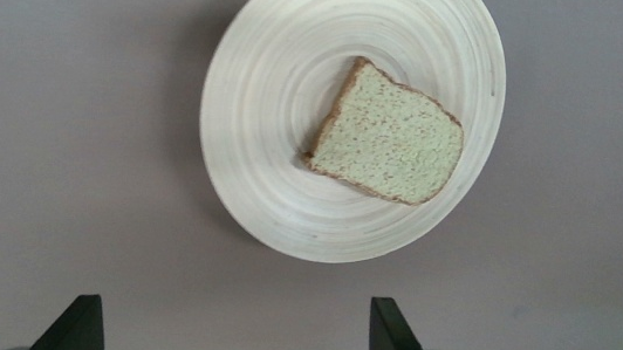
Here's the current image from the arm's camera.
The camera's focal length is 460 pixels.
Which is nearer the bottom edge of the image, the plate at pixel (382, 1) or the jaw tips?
The jaw tips.
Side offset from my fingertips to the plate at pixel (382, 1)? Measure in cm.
Right by 11.6 cm.
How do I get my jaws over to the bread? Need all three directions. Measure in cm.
Right by 13.0 cm, then up by 5.1 cm, then forward by 28.7 cm.
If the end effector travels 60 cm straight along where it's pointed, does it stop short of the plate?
No.
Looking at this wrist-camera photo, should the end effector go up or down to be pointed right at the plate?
Up.
